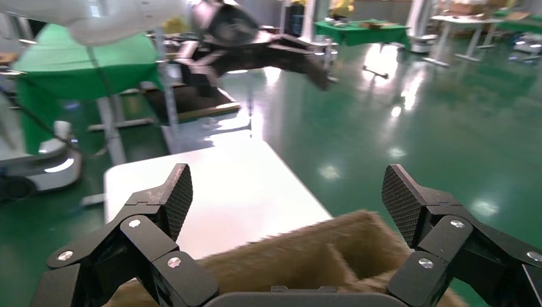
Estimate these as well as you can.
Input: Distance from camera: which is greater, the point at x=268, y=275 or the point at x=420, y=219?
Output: Of the pair the point at x=268, y=275 and the point at x=420, y=219, the one farther out is the point at x=268, y=275.
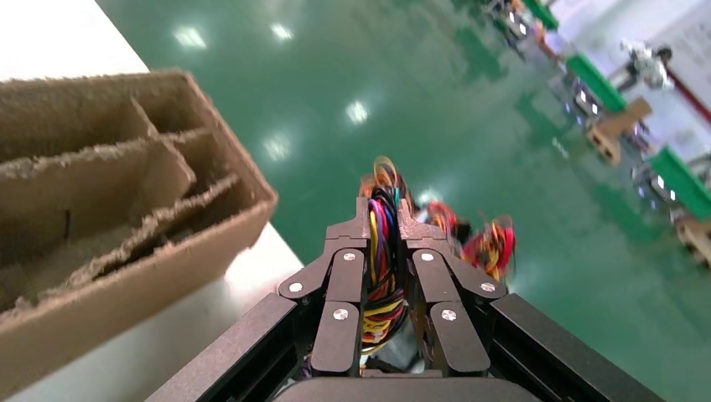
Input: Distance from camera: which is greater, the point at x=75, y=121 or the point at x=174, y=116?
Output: Of the pair the point at x=75, y=121 and the point at x=174, y=116, the one farther out is the point at x=174, y=116.
